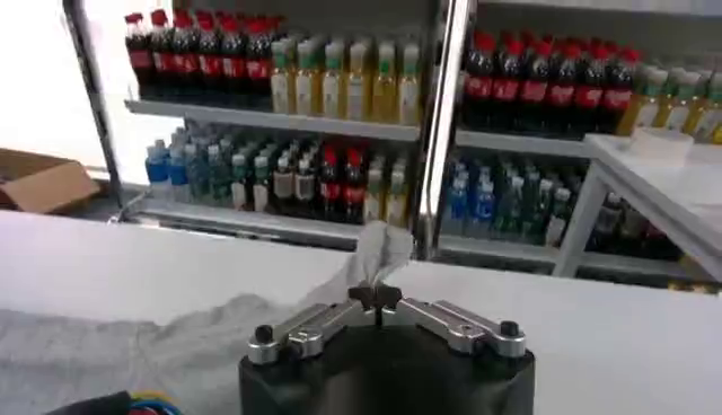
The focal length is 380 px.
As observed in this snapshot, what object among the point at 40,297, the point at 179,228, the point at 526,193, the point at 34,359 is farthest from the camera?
the point at 179,228

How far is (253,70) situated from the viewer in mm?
1048

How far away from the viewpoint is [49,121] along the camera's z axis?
1946 millimetres

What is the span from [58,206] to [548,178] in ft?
6.932

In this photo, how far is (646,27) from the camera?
1158 mm

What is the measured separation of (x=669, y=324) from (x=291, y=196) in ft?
3.362

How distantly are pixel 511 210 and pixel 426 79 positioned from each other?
45.5 centimetres

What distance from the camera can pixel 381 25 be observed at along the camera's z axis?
126.9 centimetres

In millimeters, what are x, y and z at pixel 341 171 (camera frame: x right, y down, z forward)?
(-75, -131, 1157)

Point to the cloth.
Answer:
(378, 258)

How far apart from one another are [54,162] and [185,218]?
52.46 inches

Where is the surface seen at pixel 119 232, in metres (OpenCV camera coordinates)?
(-0.250, 0.019, 0.376)

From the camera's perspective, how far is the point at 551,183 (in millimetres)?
1075

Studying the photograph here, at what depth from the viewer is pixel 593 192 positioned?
2.850ft

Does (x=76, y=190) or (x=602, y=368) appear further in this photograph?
(x=76, y=190)

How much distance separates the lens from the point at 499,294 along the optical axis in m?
0.329

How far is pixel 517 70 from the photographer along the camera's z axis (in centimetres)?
97.1

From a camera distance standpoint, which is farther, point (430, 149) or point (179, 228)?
point (179, 228)
